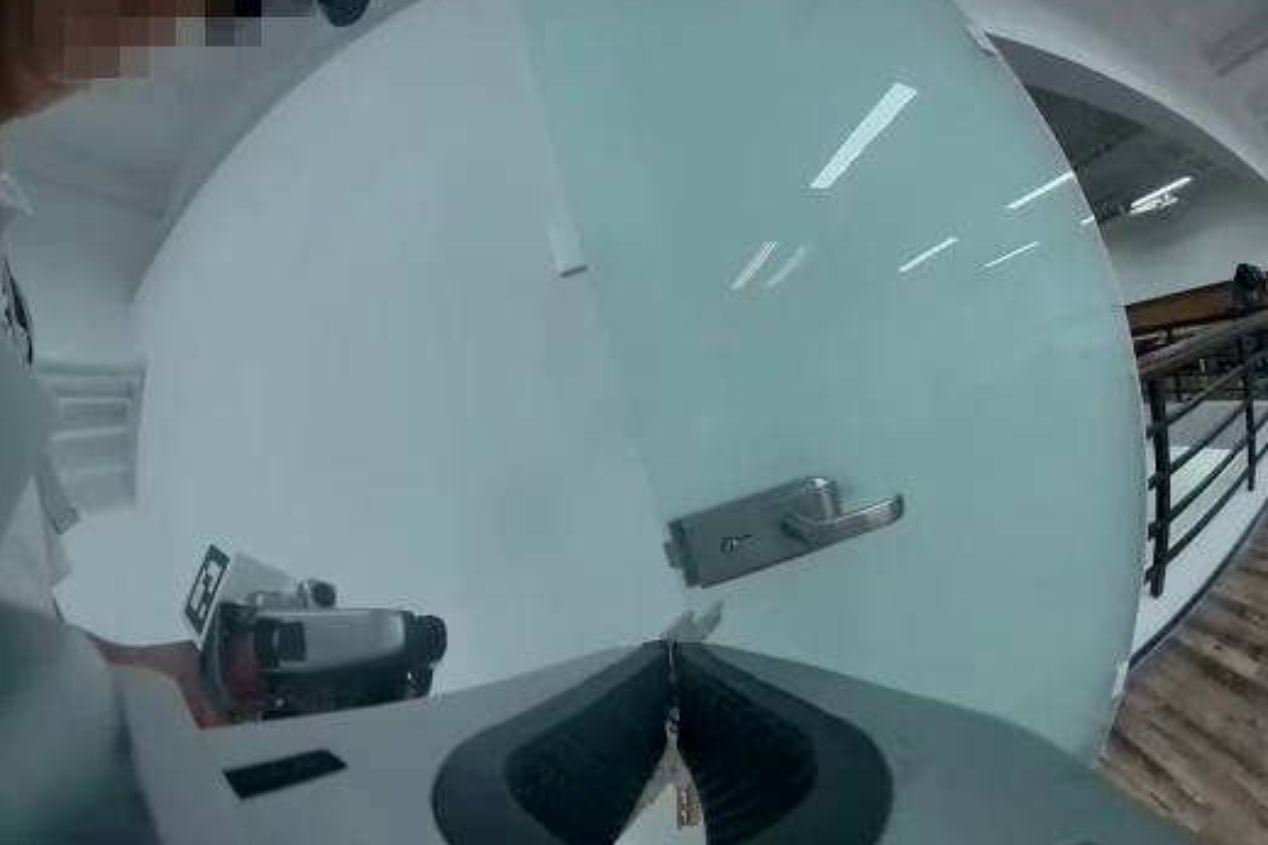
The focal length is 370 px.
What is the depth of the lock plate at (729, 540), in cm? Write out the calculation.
Real size ~ 17.8 cm
Edges: (669, 560), (839, 504)
Apparent size = sqrt((839 - 669)**2 + (560 - 504)**2) = 179 px
Depth = focal length * real size / apparent size = 370 * 17.8 / 179 = 36.8 cm
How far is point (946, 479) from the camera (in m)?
0.373
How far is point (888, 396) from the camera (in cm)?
36.2
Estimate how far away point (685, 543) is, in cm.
34.3
